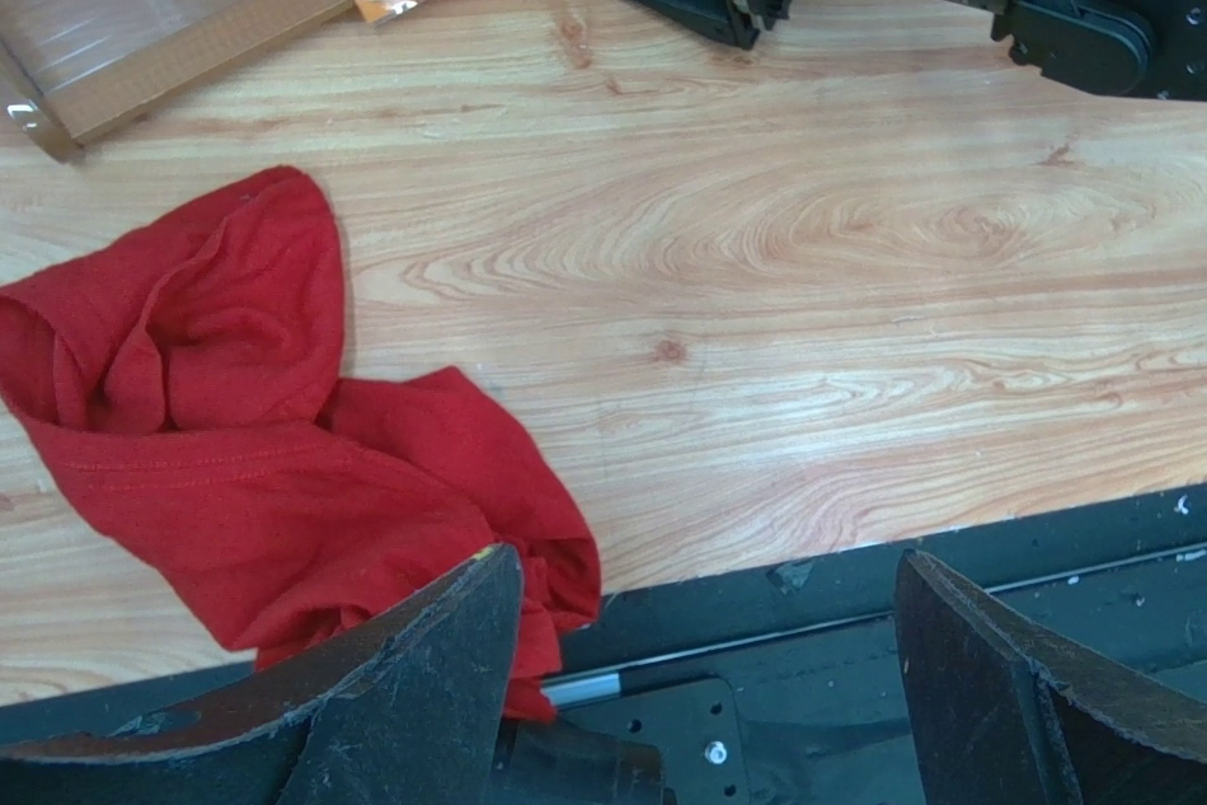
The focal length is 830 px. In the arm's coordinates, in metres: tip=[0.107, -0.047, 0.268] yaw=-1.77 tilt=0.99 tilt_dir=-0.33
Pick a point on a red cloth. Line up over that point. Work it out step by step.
Red cloth: at (233, 436)
Going straight down, the gripper lands at: (605, 555)
Gap right in the image ≈ -0.153 m
Gap up in the image ≈ 0.045 m
Image right, in the arm's axes = (cos(yaw), sin(yaw)) = (cos(-1.77), sin(-1.77)) = (-0.198, -0.980)
Image up, in the arm's axes = (-sin(yaw), cos(yaw)) = (0.980, -0.198)
Move = gap right × image right + gap up × image up = -0.153 × (-0.198, -0.980) + 0.045 × (0.980, -0.198) = (0.074, 0.141) m
Target = tip + move = (0.107, -0.047) + (0.074, 0.141) = (0.181, 0.094) m
Distance to move = √(0.074² + 0.141²) = 0.159 m
Lined up before moving (within 0.02 m)? 0.159 ≥ 0.02, so no
